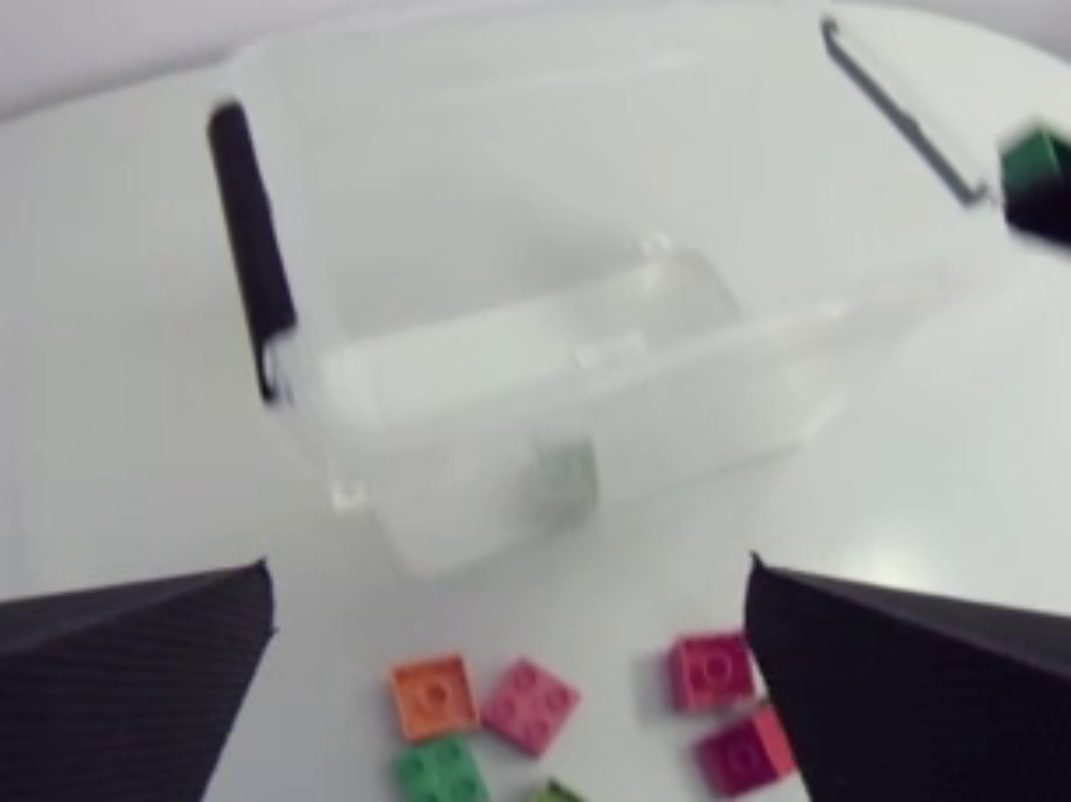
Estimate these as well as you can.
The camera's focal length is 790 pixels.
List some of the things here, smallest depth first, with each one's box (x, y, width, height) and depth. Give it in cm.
1. pink toy block: [696, 704, 98, 94], 29.5 cm
2. pink toy block: [483, 658, 95, 98], 30.9 cm
3. orange toy block: [388, 655, 92, 87], 31.0 cm
4. pink toy block: [668, 630, 88, 81], 32.3 cm

